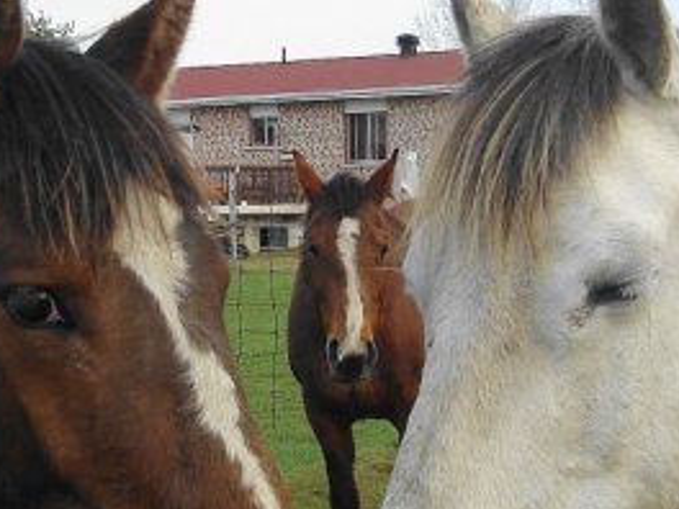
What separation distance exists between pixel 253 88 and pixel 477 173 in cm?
4336

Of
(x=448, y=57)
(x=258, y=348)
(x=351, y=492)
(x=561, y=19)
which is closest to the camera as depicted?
(x=561, y=19)

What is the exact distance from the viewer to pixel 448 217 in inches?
78.7

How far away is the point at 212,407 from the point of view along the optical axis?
184 centimetres

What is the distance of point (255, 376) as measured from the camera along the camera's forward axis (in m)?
14.8

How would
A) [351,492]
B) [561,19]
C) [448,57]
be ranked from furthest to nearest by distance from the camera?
[448,57], [351,492], [561,19]

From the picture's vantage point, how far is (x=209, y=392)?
185cm

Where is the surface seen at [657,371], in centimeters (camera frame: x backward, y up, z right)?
(-184, -18, 49)

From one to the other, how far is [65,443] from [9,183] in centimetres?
43

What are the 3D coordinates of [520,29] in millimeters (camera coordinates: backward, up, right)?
(-2156, 400, 322)

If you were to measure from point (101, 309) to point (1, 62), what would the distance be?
1.53 feet

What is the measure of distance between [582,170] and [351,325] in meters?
5.45

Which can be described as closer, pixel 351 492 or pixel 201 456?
pixel 201 456

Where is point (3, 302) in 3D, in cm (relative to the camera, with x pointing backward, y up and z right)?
(-188, -8, -54)

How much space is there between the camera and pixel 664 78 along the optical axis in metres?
1.98

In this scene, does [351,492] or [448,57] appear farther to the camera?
[448,57]

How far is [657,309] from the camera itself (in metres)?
1.85

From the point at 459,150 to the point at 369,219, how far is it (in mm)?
5795

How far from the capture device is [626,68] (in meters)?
1.99

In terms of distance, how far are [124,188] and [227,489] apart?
511mm

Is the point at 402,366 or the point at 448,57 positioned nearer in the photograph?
the point at 402,366

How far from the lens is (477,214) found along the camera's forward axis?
1930mm

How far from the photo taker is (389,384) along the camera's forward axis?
752cm
